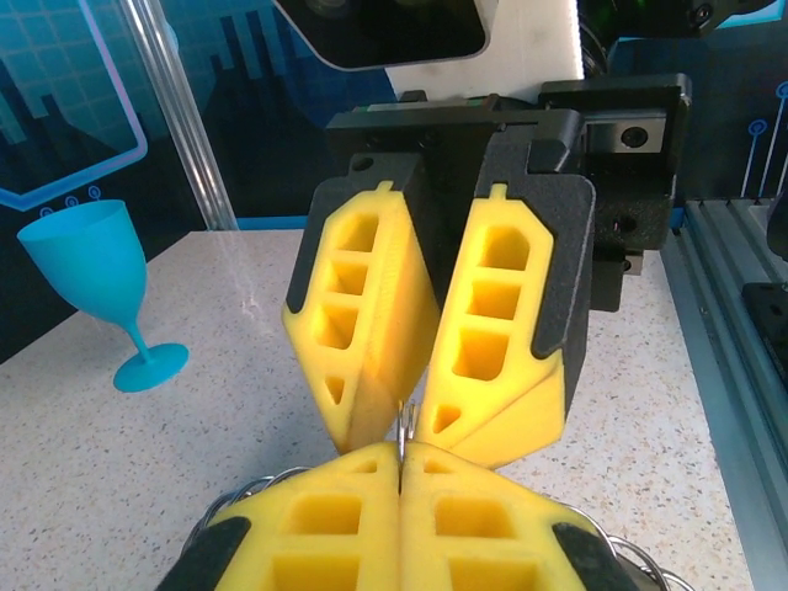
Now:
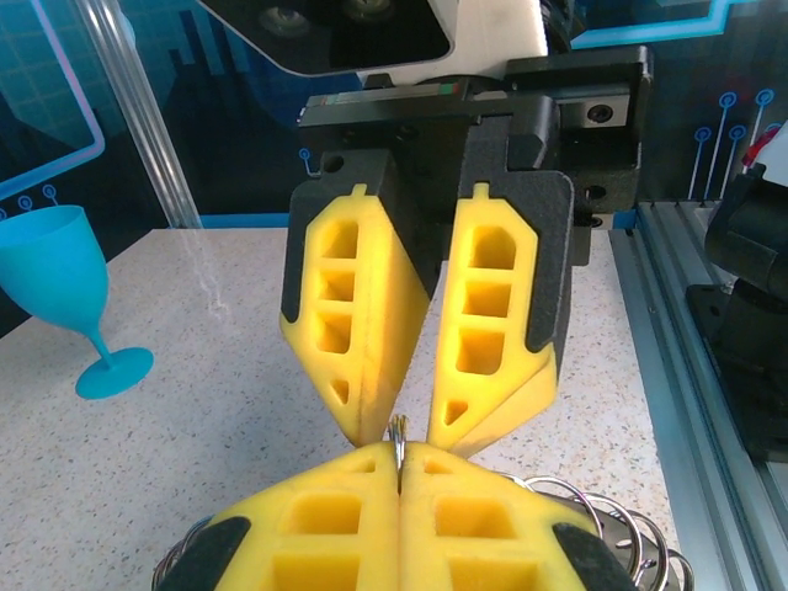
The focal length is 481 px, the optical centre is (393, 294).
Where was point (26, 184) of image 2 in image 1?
[73, 184]
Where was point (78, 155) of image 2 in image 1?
[122, 158]
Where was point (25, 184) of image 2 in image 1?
[72, 184]
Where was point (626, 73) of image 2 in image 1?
moved
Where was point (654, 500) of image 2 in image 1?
[714, 509]
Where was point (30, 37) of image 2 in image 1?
[81, 46]
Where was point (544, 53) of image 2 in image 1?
moved
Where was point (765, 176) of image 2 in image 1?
moved
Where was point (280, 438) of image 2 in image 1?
[312, 434]
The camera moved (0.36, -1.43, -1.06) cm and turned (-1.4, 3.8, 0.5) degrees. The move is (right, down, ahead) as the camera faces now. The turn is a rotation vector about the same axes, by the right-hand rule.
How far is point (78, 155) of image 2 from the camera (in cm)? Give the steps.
Match in image 1: (122, 158)
Lens distortion: small
Corrected for the turn = (122, 158) rotated by (1.4, -3.8, -0.5) degrees = (75, 142)
Shift in y = 142 − 155 = -13 px
Pixels from centre = 142 − 294 = -152 px
Depth = (focal length × move down − pixels from centre × move ahead) ÷ shift = (481 × (-1.43) − (-152) × (-1.06)) ÷ (-13) = (-687.83 − 161.12) ÷ (-13) = -848.95 ÷ (-13) = 65.3 cm
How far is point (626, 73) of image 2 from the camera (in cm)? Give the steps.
Match in image 1: it moved, so can't triangulate
Depth ≈ 11.1 cm
